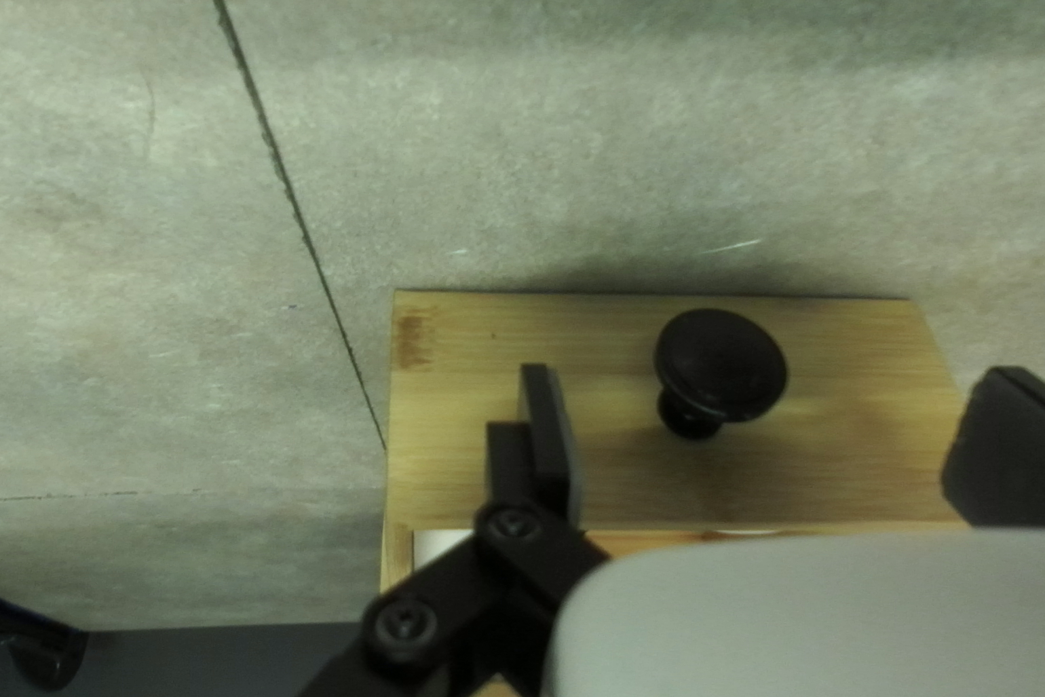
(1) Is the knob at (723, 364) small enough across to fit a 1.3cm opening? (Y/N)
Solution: N
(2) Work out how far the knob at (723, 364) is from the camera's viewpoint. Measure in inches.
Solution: 7in
